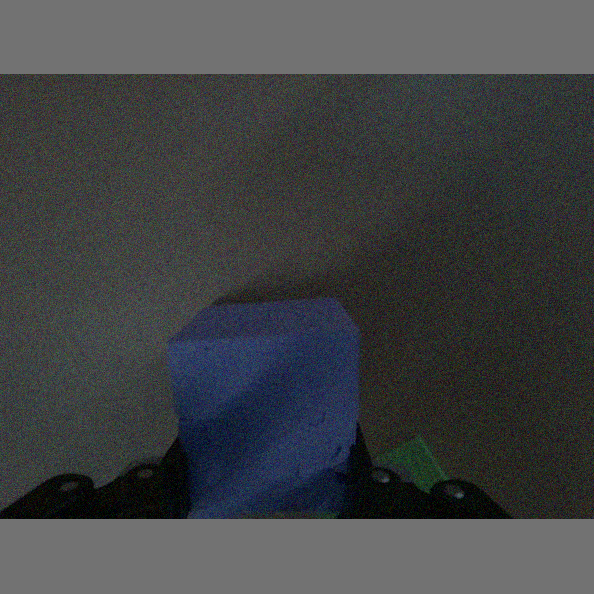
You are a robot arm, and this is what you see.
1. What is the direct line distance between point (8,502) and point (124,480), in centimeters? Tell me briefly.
Roughly 14.1 cm.
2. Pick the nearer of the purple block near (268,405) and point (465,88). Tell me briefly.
The purple block near (268,405) is in front.
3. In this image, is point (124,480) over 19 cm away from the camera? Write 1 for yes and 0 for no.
0
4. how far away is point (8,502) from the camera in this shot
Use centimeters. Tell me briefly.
19.7 cm from the camera.
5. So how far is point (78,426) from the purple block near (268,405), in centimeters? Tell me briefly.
~12.4 cm
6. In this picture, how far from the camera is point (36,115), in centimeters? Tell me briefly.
It's about 16.8 cm away.
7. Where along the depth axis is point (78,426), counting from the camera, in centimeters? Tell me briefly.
I'd say 19.1 cm.
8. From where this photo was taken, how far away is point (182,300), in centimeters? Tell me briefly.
It's roughly 18.2 cm from the lens.
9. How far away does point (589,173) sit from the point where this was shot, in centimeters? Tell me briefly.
Approximately 17.6 cm.
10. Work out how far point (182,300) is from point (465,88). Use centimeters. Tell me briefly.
The distance is about 15.6 cm.
